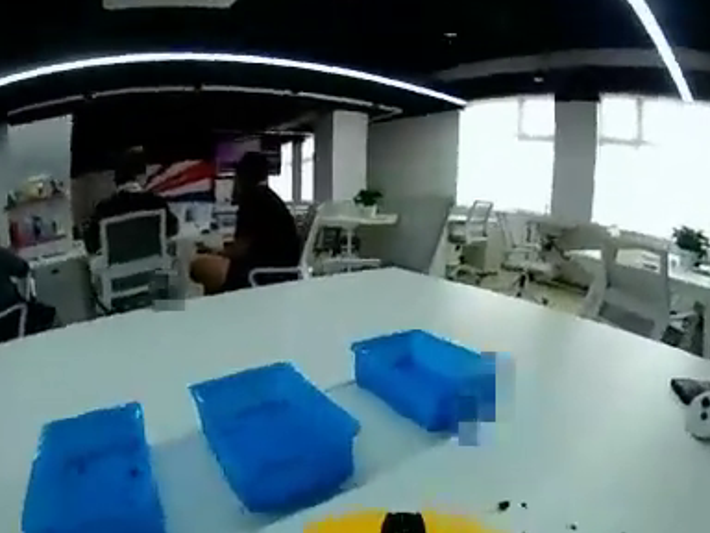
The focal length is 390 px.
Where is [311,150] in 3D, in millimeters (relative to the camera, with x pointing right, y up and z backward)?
(-740, 1947, -6325)

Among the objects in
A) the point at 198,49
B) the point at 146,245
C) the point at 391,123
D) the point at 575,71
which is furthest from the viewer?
the point at 391,123

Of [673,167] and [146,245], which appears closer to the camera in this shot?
[146,245]

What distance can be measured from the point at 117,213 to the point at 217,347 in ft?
6.57

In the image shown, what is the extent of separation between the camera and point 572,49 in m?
3.14

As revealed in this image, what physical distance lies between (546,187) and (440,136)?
181.1cm

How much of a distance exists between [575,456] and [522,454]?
0.205ft

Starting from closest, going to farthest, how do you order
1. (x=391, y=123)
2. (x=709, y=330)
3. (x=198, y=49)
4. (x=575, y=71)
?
1. (x=709, y=330)
2. (x=198, y=49)
3. (x=575, y=71)
4. (x=391, y=123)

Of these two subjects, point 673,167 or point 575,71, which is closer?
point 673,167

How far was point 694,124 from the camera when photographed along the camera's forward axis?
293.5 centimetres

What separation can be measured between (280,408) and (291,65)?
4.14 metres

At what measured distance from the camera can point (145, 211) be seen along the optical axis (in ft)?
7.18

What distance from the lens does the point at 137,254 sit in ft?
7.29

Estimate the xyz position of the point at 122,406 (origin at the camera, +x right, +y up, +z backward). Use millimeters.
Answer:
(-246, -131, -335)

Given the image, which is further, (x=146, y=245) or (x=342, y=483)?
(x=146, y=245)

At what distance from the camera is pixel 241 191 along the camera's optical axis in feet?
7.34

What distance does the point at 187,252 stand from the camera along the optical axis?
103.44 inches

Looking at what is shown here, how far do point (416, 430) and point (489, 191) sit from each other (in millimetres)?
5084

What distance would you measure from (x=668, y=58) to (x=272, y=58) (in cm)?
370.8

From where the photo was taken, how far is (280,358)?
23.27 inches

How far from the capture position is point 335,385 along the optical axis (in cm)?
50.0

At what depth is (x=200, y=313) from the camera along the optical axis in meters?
0.82

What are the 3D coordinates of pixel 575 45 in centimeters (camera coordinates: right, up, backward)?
(210.0, 237.3, -303.6)
